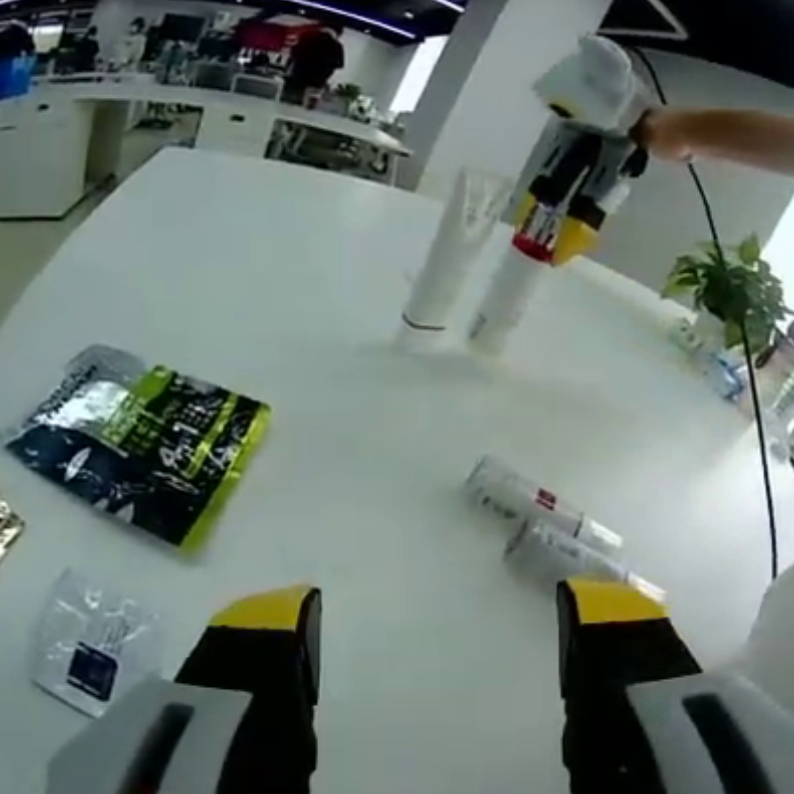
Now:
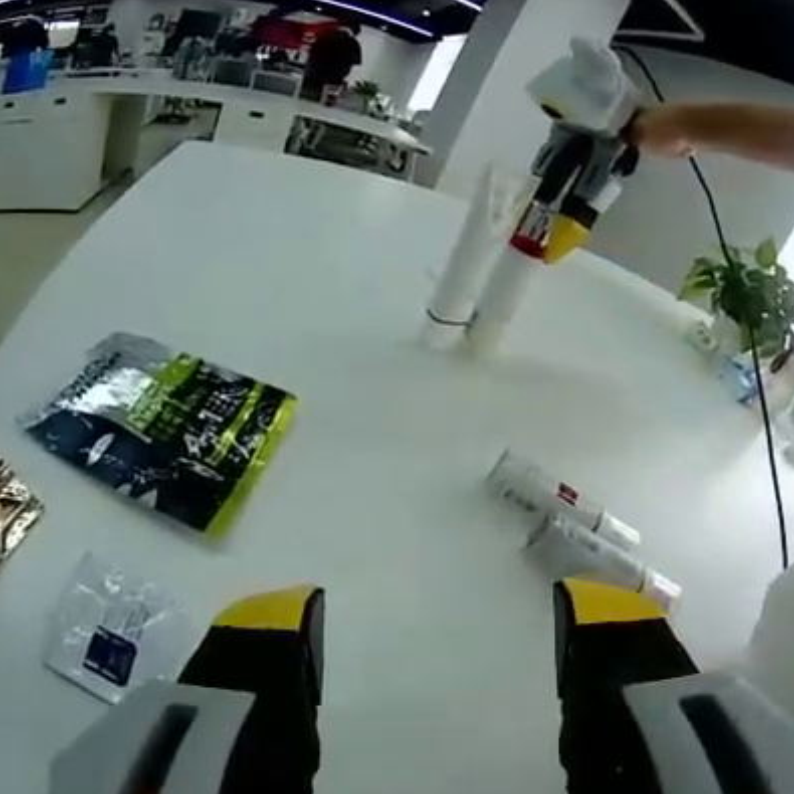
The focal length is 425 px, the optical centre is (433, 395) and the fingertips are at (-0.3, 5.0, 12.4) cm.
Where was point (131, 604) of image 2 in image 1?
[111, 619]
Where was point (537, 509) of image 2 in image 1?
[516, 515]
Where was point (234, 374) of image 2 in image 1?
[208, 386]
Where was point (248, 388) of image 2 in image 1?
[222, 399]
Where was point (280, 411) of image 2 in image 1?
[254, 422]
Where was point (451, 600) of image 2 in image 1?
[431, 608]
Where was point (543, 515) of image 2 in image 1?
[522, 521]
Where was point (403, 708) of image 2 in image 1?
[388, 715]
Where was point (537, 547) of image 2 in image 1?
[517, 554]
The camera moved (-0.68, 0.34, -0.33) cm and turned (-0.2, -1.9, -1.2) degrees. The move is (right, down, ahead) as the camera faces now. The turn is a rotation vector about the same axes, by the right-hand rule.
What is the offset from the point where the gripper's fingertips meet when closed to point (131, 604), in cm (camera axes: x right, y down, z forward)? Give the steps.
Same point in image 1: (111, 619)
Lens distortion: too large to triangulate
Estimated depth ≈ 14.0 cm
Right of the camera ≈ -13.8 cm
Down from the camera ≈ 9.5 cm
Offset = (right, down, depth) - fingertips = (-13.8, 9.5, 14.0) - (-0.3, 5.0, 12.4) = (-13.5, 4.5, 1.6) cm
Between the fingers? no
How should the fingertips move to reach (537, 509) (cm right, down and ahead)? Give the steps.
Same point in image 1: (516, 515)
Lens distortion: small
With the camera's turn undone = (516, 515) rotated by (0.2, 1.9, 1.2) degrees = (528, 516)
Parallax in x = 528 - 537 = -9 px, too small to triangulate
Estimated depth ≈ 27.3 cm
Right of the camera ≈ 7.0 cm
Down from the camera ≈ 7.7 cm
Offset = (right, down, depth) - fingertips = (7.0, 7.7, 27.3) - (-0.3, 5.0, 12.4) = (7.3, 2.7, 14.9) cm
Between the fingers? no
